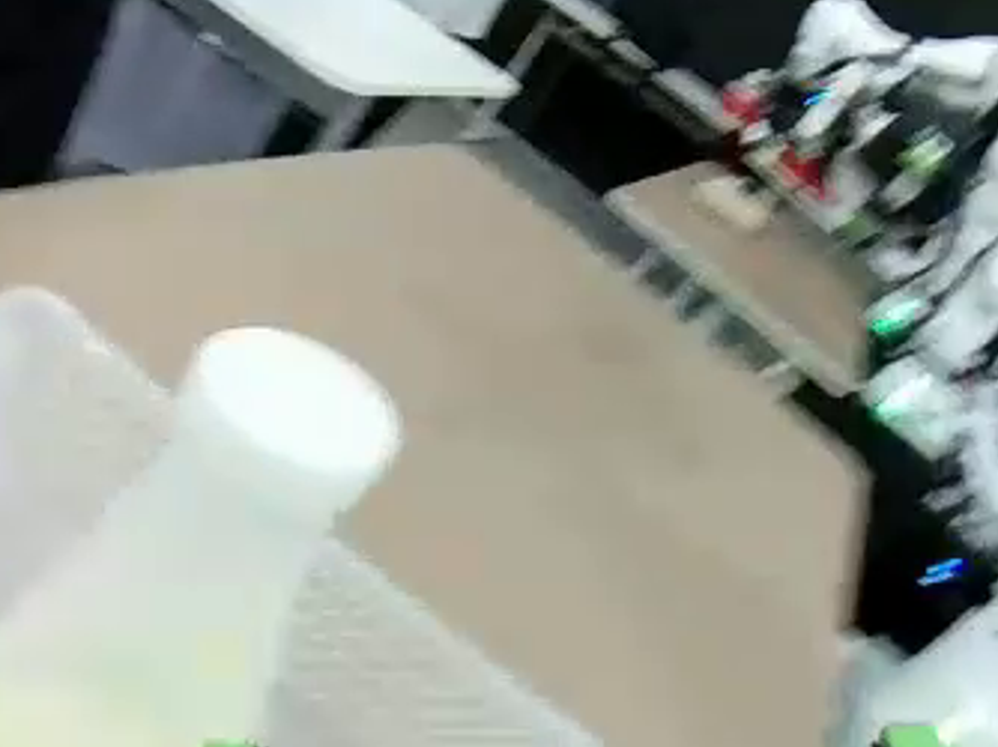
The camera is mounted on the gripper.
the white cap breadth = 5.3 cm
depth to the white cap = 24.7 cm
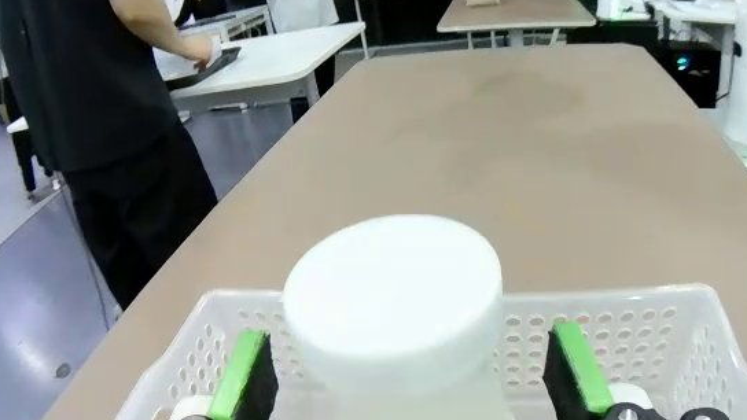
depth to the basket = 23.7 cm
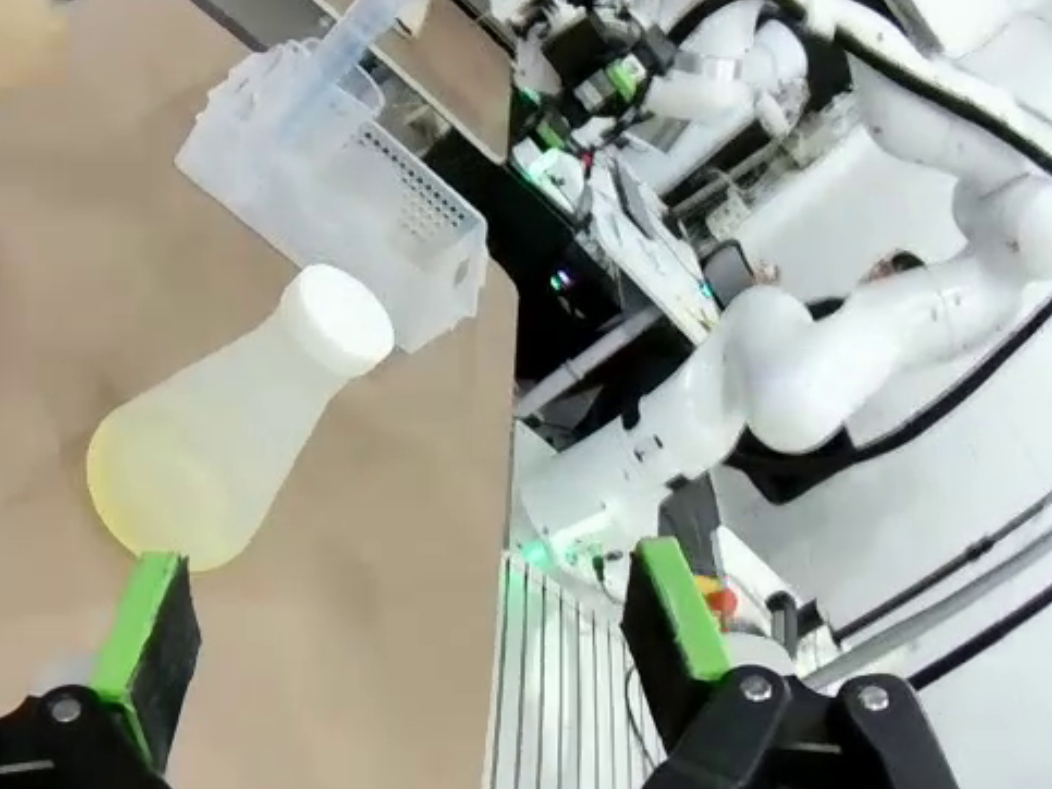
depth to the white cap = 32.7 cm
